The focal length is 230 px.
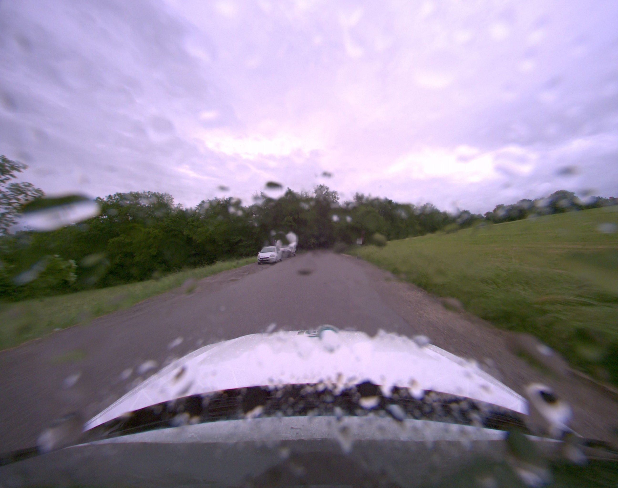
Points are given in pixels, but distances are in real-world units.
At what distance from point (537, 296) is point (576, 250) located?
794 cm

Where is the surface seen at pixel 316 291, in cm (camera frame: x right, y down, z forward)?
(10, 147, 711)

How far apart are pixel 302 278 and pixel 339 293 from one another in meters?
3.38

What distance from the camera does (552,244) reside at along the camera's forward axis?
1144cm

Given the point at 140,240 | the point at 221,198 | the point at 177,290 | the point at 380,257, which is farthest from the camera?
the point at 221,198

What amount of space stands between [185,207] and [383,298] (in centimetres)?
5786

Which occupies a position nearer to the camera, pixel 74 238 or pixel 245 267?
pixel 245 267

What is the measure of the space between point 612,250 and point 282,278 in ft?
39.5

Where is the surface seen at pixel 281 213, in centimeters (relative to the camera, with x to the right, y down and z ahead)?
(-646, -580, 4715)

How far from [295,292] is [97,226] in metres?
70.1

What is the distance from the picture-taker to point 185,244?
172 ft

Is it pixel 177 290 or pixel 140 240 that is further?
pixel 140 240

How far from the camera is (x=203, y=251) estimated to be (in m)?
50.6

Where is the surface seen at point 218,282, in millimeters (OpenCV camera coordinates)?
(-3994, 1673, 9699)

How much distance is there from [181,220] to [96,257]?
771 inches

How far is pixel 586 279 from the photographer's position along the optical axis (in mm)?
3808

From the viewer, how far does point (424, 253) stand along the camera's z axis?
12.7 meters

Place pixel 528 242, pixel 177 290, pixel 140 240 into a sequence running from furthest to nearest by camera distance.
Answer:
pixel 140 240, pixel 528 242, pixel 177 290

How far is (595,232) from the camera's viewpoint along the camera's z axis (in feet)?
41.5

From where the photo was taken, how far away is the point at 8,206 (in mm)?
7275

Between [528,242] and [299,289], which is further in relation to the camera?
[528,242]

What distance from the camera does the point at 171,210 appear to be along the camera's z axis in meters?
61.2

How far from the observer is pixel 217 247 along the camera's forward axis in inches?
1957
